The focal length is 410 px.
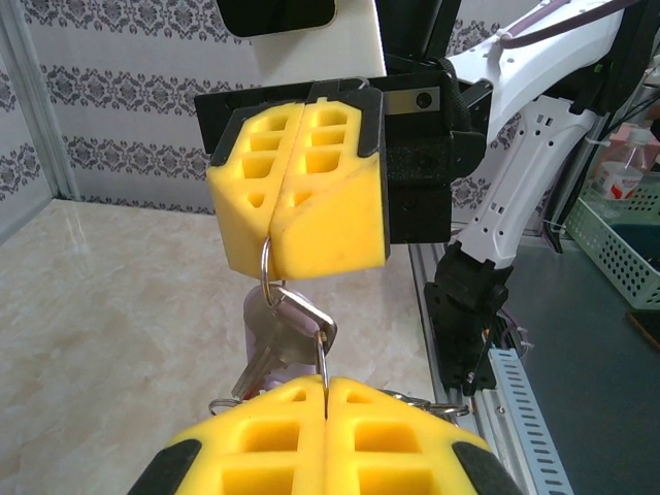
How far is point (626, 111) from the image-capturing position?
0.66m

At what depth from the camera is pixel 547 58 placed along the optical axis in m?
0.32

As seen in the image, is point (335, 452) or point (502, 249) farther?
point (502, 249)

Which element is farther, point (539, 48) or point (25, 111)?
point (25, 111)

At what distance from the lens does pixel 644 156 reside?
717 millimetres

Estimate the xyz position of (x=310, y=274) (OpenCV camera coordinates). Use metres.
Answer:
(-0.003, 0.006, 0.105)

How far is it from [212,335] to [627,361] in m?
0.59

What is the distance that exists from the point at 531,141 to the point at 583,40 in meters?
0.12

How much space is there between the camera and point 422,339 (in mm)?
584

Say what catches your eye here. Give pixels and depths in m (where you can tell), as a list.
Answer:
- silver key [270, 349]
- green basket [619, 242]: 0.687 m
- lilac-headed key [254, 312]
- keyring [265, 270]

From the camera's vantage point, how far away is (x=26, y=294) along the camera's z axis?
0.59m

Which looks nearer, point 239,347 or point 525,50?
point 525,50

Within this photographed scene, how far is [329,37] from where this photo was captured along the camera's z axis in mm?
152

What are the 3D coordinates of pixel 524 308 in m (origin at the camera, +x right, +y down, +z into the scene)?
(0.326, 0.094, 0.654)

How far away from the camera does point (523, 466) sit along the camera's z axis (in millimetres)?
445

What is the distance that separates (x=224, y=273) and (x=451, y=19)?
52.3 cm

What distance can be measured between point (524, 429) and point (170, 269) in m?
0.56

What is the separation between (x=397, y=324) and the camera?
605 mm
